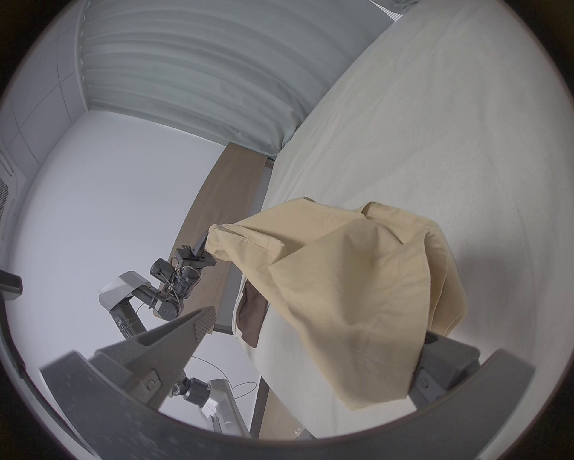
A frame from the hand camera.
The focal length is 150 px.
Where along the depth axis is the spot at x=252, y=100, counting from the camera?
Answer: Maybe 0.928 meters.
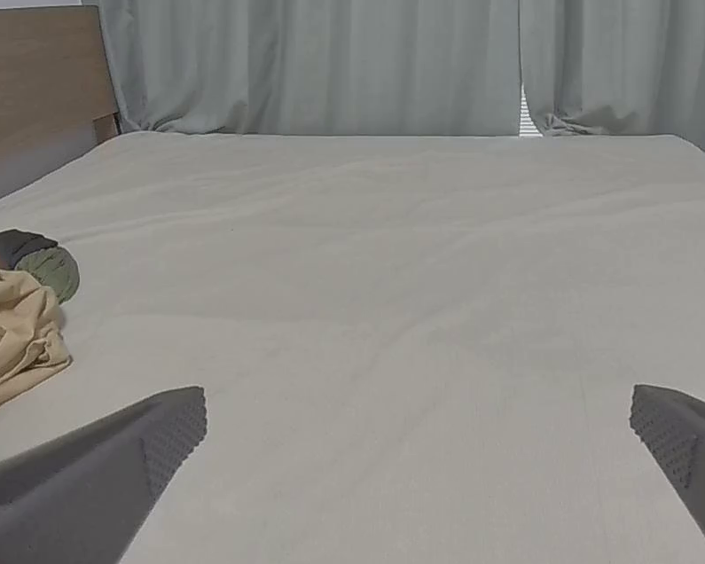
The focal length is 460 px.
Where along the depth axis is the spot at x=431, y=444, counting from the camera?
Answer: Maybe 0.430 meters.
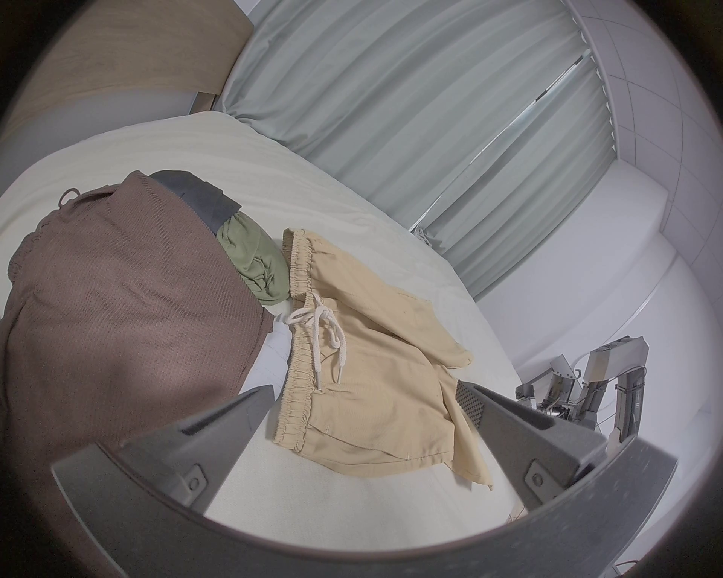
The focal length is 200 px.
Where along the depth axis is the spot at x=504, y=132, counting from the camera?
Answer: Maybe 0.884 meters.
